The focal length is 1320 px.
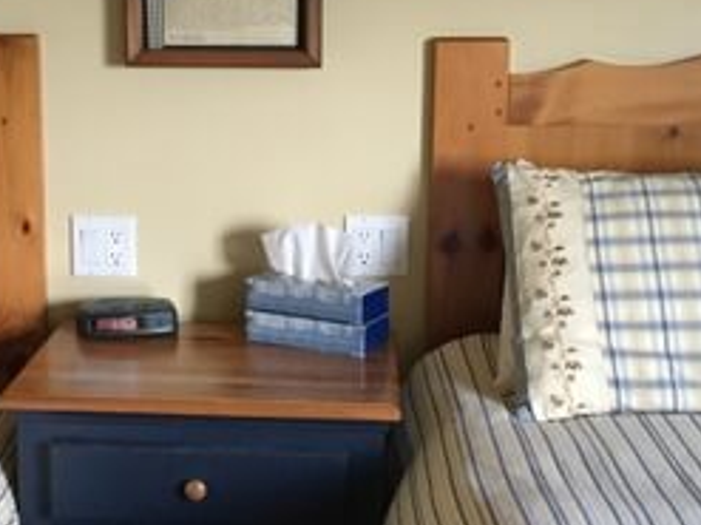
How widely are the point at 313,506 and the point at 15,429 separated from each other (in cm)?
47

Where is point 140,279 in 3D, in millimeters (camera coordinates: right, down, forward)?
(-370, 30, 2304)

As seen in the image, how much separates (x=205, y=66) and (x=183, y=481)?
0.70m

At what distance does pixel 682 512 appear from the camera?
158 centimetres

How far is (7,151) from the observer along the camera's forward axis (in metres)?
2.21

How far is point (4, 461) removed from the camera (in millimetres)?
2002

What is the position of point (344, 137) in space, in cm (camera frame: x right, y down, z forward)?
(-1, -21, 225)

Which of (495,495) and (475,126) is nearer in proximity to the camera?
(495,495)

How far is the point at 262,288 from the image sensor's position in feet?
7.12

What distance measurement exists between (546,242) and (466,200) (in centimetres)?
29

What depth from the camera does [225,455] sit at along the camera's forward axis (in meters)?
1.94

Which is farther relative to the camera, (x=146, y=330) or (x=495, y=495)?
(x=146, y=330)

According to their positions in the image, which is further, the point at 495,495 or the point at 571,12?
the point at 571,12

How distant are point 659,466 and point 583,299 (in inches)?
12.0

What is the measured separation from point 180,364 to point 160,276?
0.93 feet

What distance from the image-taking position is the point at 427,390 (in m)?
2.10

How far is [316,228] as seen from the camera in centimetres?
222

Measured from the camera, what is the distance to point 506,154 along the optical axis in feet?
7.34

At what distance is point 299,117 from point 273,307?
33 centimetres

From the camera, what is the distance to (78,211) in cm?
227

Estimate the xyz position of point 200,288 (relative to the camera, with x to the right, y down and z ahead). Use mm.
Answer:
(-266, 45, 2313)
